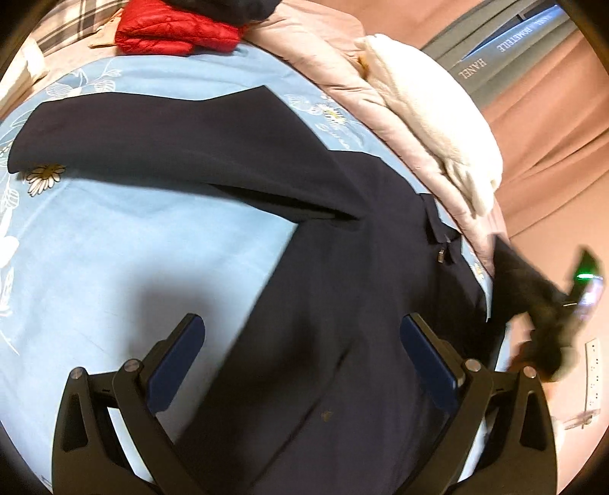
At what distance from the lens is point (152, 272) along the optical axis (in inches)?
5.94

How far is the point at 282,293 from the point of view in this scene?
19.5 centimetres

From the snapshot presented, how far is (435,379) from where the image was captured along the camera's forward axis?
70 mm

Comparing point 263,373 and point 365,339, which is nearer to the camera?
point 263,373

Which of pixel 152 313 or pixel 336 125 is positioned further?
pixel 336 125

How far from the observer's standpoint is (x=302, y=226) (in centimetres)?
23.3

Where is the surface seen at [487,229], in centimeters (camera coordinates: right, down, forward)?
(55.1, -6.3, 53.1)

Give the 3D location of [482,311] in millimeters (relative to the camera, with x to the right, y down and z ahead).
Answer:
(411, 139, 404)

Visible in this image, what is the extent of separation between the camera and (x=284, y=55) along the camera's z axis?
34.5 centimetres

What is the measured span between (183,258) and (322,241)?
13.4 cm

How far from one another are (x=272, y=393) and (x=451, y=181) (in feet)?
1.90

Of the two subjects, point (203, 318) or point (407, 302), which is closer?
point (203, 318)

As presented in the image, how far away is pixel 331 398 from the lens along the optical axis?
17.4 centimetres

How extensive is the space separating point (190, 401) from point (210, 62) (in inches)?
16.44

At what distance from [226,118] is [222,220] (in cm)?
10.5

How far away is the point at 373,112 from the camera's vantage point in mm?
417

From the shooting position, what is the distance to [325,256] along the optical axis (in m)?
0.23

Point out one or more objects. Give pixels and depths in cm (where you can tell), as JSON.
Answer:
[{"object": "large navy garment", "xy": [304, 266], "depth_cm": 21.5}, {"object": "light blue sheet", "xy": [113, 236], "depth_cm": 14.1}, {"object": "white fleecy garment", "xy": [430, 114], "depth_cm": 37.7}, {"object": "red quilted jacket", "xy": [175, 34]}]
